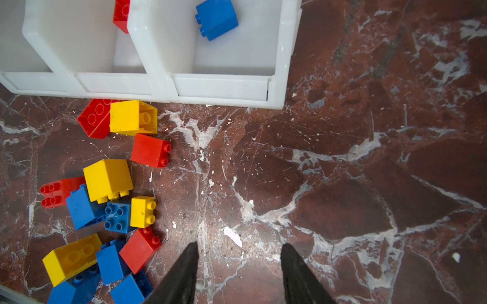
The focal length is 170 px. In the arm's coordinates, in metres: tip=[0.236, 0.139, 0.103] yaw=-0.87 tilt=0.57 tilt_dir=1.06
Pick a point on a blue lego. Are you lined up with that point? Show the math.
Blue lego: at (215, 16)
Where the gripper would land: (258, 208)
Gap right in the image ≈ -0.044 m
Gap up in the image ≈ 0.197 m
Image right, in the arm's axes = (cos(yaw), sin(yaw)) = (cos(-0.87), sin(-0.87)) = (0.645, -0.764)
Image up, in the arm's axes = (-sin(yaw), cos(yaw)) = (0.764, 0.645)
Move = gap right × image right + gap up × image up = -0.044 × (0.645, -0.764) + 0.197 × (0.764, 0.645) = (0.122, 0.161) m
New position = tip + move = (0.236, 0.139) + (0.122, 0.161) = (0.358, 0.300) m
Distance to move = √(0.122² + 0.161²) = 0.202 m
Lined up (within 0.02 m)? 0.202 ≥ 0.02, so no
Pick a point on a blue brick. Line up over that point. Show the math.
Blue brick: at (114, 268)
Where the gripper would land: (258, 208)
Gap right in the image ≈ -0.171 m
Gap up in the image ≈ -0.074 m
Image right, in the arm's axes = (cos(yaw), sin(yaw)) = (cos(-0.87), sin(-0.87)) = (0.645, -0.764)
Image up, in the arm's axes = (-sin(yaw), cos(yaw)) = (0.764, 0.645)
Move = gap right × image right + gap up × image up = -0.171 × (0.645, -0.764) + (-0.074) × (0.764, 0.645) = (-0.167, 0.083) m
New position = tip + move = (0.236, 0.139) + (-0.167, 0.083) = (0.069, 0.222) m
Distance to move = √((-0.167)² + 0.083²) = 0.186 m
Lined up before moving (within 0.02 m)? 0.186 ≥ 0.02, so no
